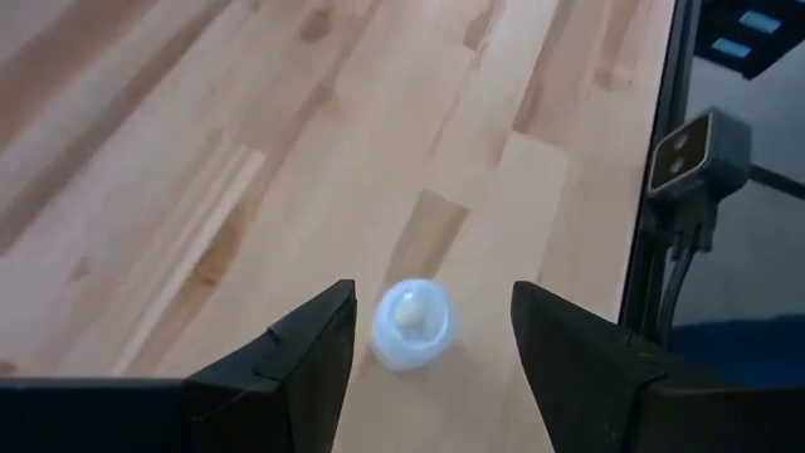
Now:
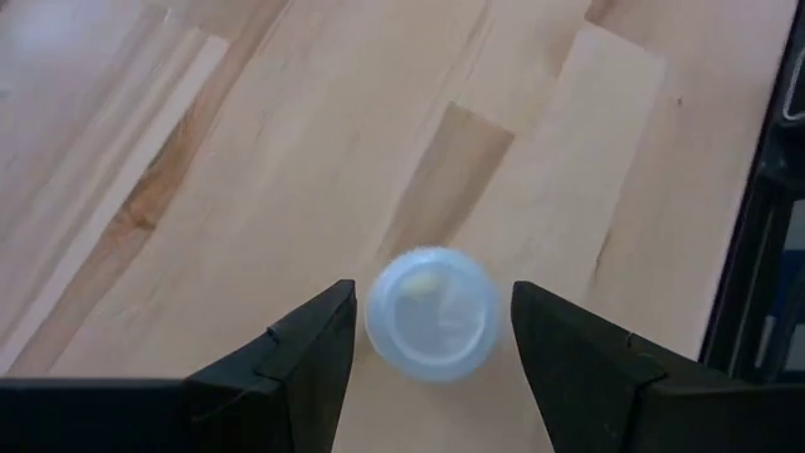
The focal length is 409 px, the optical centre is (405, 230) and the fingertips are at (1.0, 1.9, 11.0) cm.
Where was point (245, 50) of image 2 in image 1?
[278, 160]
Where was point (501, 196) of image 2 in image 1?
[461, 254]
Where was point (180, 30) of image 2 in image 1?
[232, 148]
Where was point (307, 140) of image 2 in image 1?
[323, 218]
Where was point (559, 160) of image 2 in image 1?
[501, 227]
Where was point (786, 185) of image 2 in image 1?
[659, 235]
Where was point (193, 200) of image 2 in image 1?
[243, 264]
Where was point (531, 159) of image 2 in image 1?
[481, 226]
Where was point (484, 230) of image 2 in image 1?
[451, 278]
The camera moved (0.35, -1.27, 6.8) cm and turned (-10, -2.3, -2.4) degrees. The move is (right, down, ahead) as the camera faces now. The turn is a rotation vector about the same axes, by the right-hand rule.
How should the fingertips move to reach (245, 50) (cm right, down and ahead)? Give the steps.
In image 1: (278, 160)
Lens distortion: small
With the camera's turn undone = (278, 160) rotated by (10, 2.3, 2.4) degrees = (295, 80)
Parallax in x = 295 − 245 = 50 px
Pixels from centre = 295 − 405 = -110 px
Depth = (focal length × move right − pixels from centre × move ahead) / parallax = (409 × 0.35 − (-110) × 6.8) / 50 = (143.15 − (-748)) / 50 = 891.15 / 50 = 17.8 cm
Right of the camera = (x − centre x) × depth / focal length = (245 − 405) × 17.8 / 409 = -7.0 cm
Down from the camera = (y − centre y) × depth / focal length = (50 − 230) × 17.8 / 409 = -7.8 cm
From the fingertips = (right, down, depth) − fingertips = (-7.0, -7.8, 17.8) − (1.0, 1.9, 11.0) = (-8.0, -9.7, 6.8) cm
Between the fingers? no
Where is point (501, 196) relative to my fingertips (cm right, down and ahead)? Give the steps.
In image 1: (461, 254)
Lens distortion: small
With the camera's turn undone = (461, 254) rotated by (10, 2.3, 2.4) degrees = (479, 185)
Parallax in x = 479 − 501 = -22 px
Pixels from centre = 479 − 405 = 74 px
Depth = (focal length × move right − pixels from centre × move ahead) / parallax = (409 × 0.35 − 74 × 6.8) / (-22) = (143.15 − 503.2) / (-22) = -360.05 / (-22) = 16.4 cm
Right of the camera = (x − centre x) × depth / focal length = (501 − 405) × 16.4 / 409 = 3.8 cm
Down from the camera = (y − centre y) × depth / focal length = (196 − 230) × 16.4 / 409 = -1.4 cm
From the fingertips = (right, down, depth) − fingertips = (3.8, -1.4, 16.4) − (1.0, 1.9, 11.0) = (2.8, -3.3, 5.4) cm
Between the fingers? no
